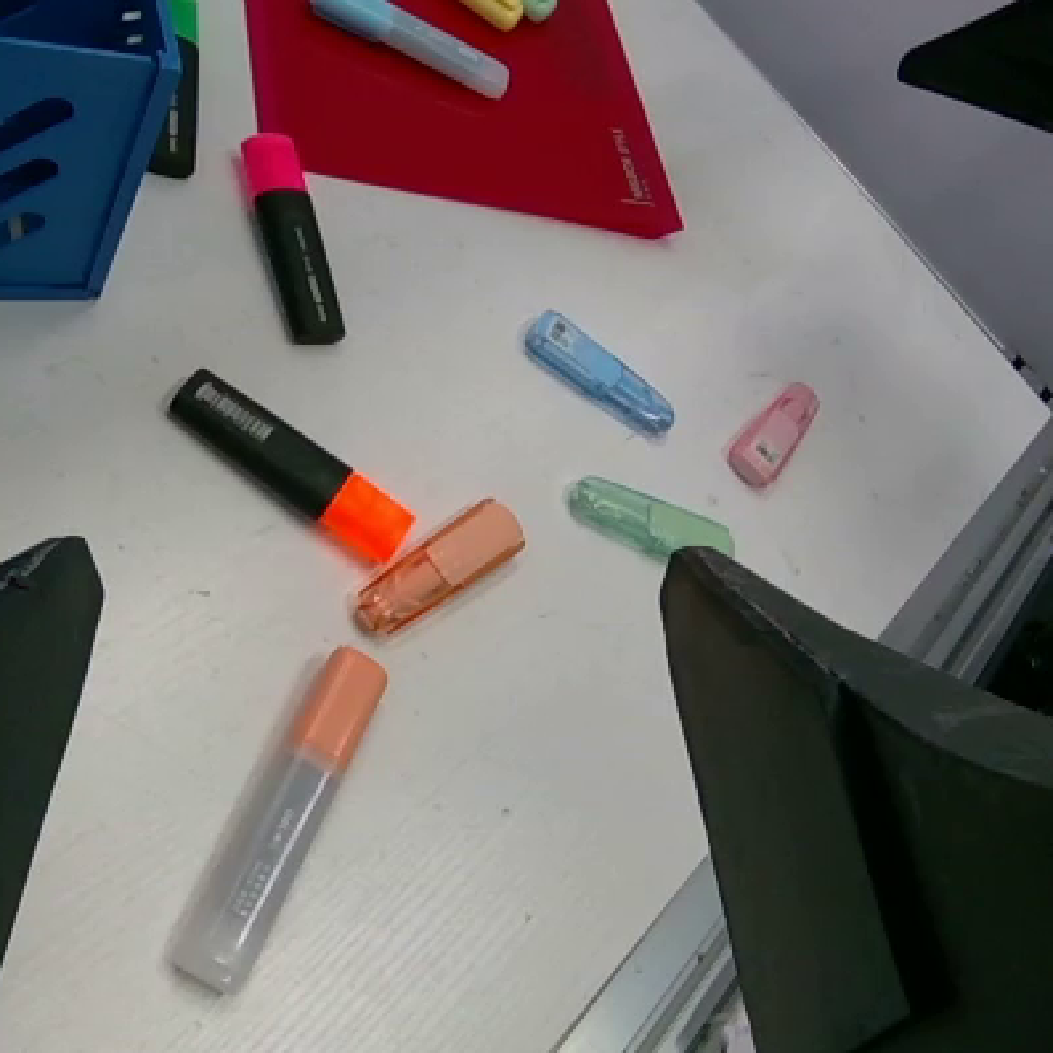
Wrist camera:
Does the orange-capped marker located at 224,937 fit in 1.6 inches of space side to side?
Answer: Yep
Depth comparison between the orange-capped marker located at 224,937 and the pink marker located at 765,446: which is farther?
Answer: I'd go with the pink marker.
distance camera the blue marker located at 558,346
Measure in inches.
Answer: Estimated at 19.9 inches.
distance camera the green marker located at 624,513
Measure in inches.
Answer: I'd estimate 18.8 inches.
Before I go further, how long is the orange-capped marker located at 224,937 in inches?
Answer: It comes to about 4.5 inches.
